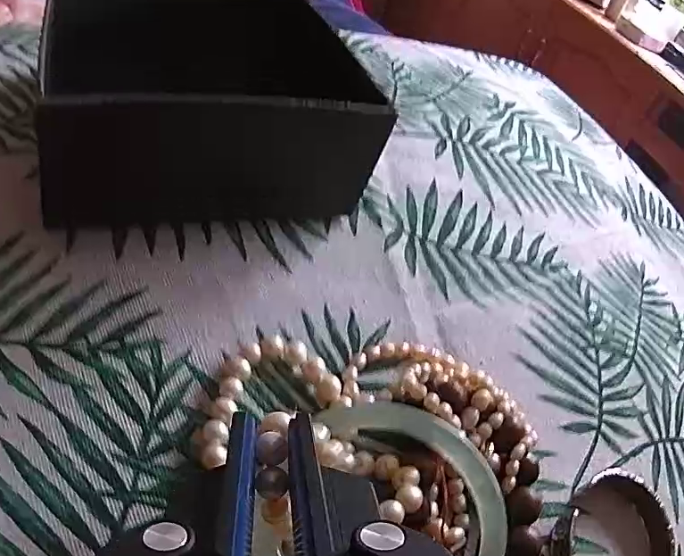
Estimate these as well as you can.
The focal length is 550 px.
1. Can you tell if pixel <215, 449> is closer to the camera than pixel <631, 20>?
yes
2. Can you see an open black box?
yes
